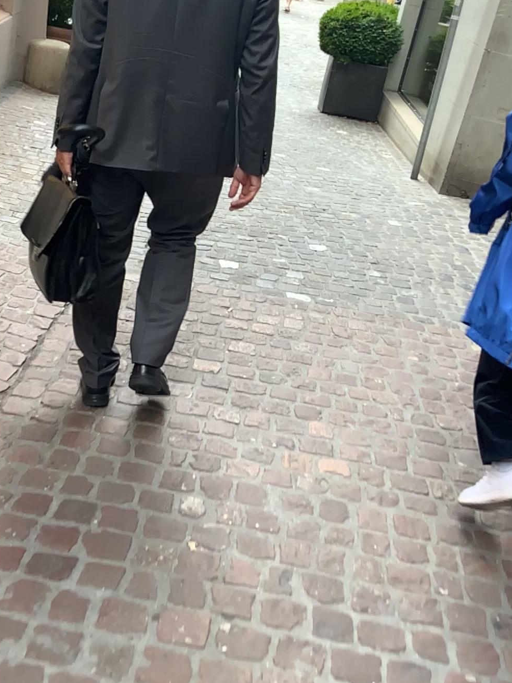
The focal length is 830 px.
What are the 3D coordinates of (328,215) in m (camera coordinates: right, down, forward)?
(0.43, -0.75, 4.85)

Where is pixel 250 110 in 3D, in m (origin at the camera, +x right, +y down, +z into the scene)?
(-0.01, -0.60, 2.11)

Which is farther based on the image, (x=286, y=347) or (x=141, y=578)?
(x=286, y=347)

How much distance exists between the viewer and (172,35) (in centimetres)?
198

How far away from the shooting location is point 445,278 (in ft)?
14.1

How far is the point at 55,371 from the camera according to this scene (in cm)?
269

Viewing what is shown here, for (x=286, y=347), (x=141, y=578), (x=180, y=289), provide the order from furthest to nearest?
(x=286, y=347)
(x=180, y=289)
(x=141, y=578)

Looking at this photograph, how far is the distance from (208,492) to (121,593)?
457mm

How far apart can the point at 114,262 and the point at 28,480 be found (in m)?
0.60

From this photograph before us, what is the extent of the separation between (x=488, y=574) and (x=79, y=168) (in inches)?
58.5

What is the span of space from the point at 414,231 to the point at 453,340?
147 centimetres

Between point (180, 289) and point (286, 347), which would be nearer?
point (180, 289)

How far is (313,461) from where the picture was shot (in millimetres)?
2474

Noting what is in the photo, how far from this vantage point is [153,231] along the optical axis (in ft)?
7.73

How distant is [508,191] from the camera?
207cm

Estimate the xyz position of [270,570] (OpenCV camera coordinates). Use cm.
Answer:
(3, 54, 199)

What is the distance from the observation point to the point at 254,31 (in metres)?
2.02

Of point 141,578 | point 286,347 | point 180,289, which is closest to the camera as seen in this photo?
point 141,578

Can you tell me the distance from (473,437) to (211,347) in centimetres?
100

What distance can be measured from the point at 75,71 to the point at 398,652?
1.57 m

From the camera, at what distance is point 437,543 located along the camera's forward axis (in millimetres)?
2208

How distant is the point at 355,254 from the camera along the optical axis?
4.33 meters
